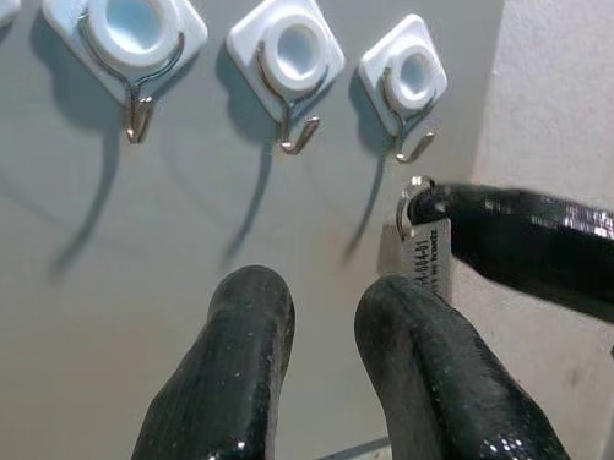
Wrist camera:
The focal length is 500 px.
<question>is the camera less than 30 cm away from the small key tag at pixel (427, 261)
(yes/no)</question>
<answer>Yes.</answer>
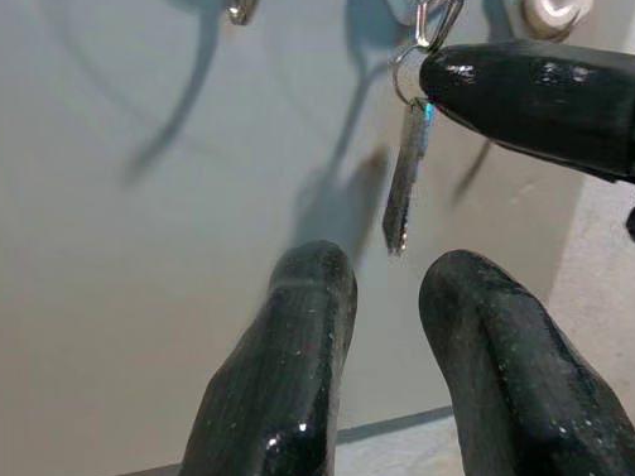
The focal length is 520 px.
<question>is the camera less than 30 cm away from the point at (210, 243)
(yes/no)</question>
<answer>Yes.</answer>
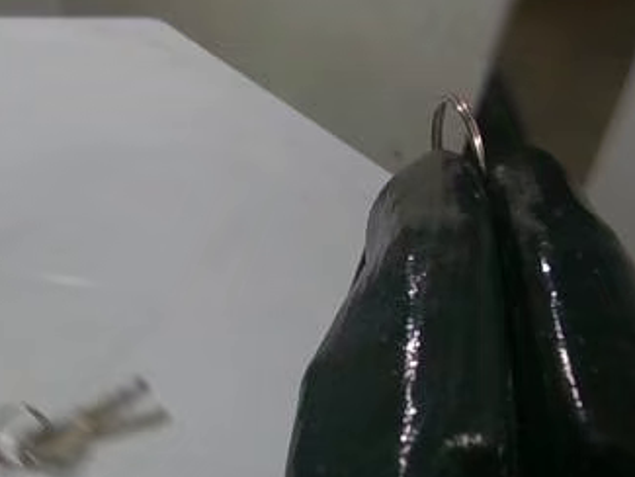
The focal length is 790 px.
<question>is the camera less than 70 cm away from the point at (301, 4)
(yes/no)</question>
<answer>No.</answer>
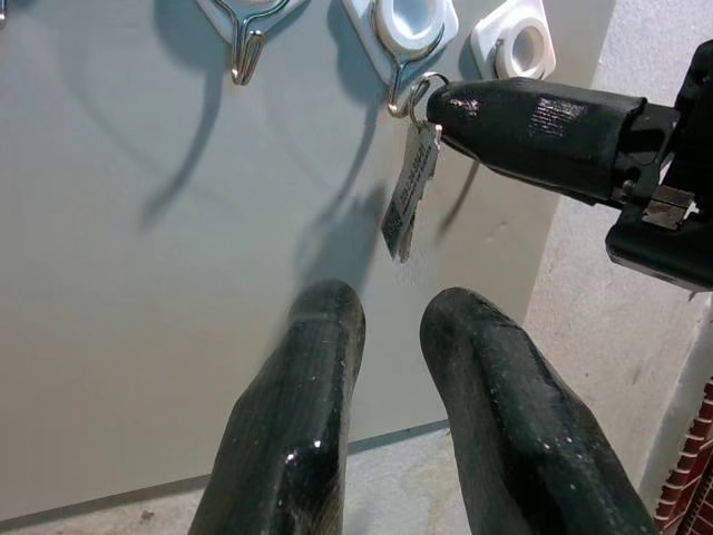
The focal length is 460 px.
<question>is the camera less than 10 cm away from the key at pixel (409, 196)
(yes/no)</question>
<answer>No.</answer>
